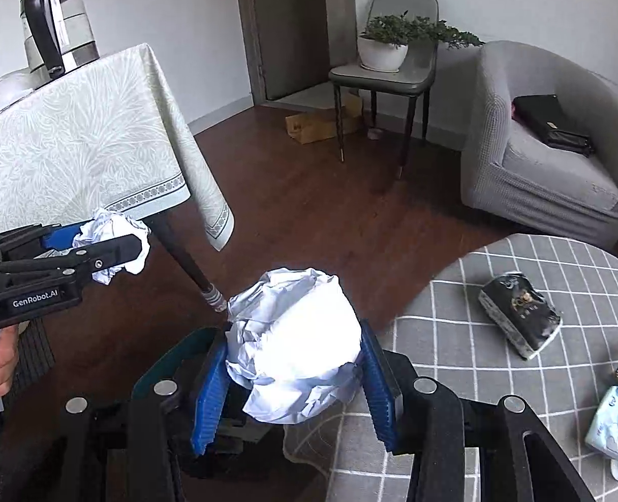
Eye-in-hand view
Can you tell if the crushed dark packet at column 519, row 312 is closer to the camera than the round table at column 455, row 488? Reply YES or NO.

NO

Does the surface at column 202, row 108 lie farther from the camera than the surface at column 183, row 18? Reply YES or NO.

YES

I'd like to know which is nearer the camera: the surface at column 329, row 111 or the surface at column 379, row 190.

the surface at column 379, row 190

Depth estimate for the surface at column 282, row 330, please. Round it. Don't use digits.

ten centimetres

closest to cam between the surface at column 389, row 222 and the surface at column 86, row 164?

the surface at column 86, row 164

